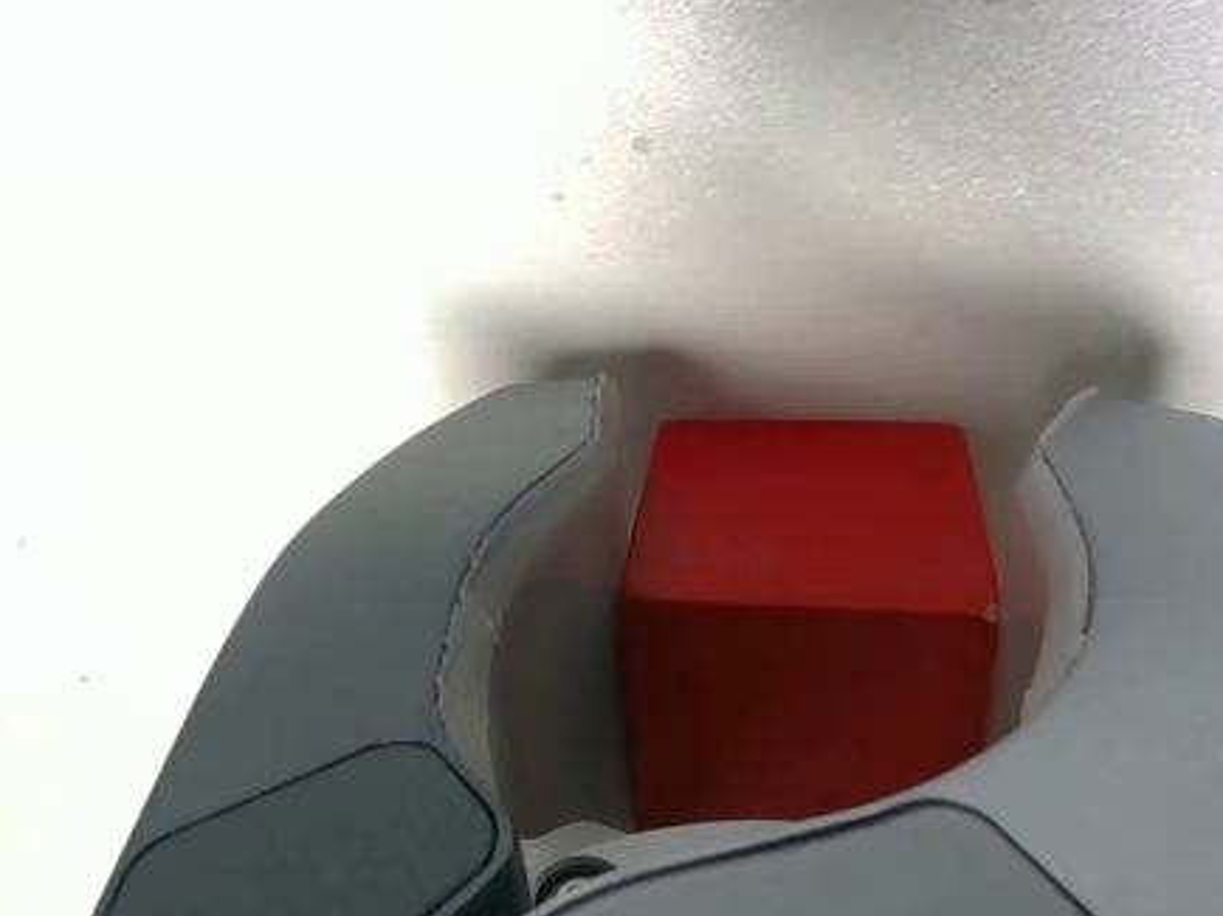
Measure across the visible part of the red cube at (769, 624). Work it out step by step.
Real size ≈ 3.8 cm
Edge pixels: (621, 624), (996, 624)
Apparent size = 996 - 621 = 375 px
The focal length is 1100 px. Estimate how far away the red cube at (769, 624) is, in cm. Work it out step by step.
Distance from the camera = focal length · real size / apparent size = 1100 · 3.8 / 375 = 11.1 cm
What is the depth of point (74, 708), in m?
0.203
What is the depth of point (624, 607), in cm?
11.5
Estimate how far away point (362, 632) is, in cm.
8.7
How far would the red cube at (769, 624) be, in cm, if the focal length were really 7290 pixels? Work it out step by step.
Distance from the camera = focal length · real size / apparent size = 7290 · 3.8 / 375 = 73.9 cm
